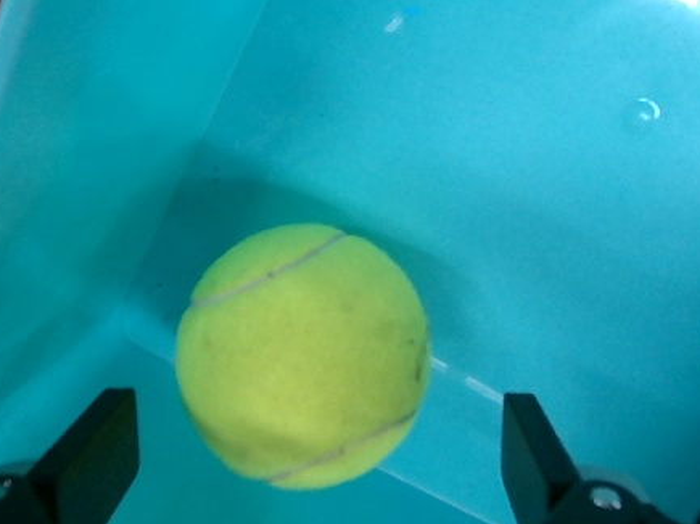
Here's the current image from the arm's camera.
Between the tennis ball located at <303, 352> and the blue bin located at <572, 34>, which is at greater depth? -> The blue bin, it's more distant.
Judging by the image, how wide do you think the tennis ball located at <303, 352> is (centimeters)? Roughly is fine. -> Roughly 6cm.
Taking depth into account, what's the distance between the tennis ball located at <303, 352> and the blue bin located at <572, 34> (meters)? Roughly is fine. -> My estimate is 0.11m.
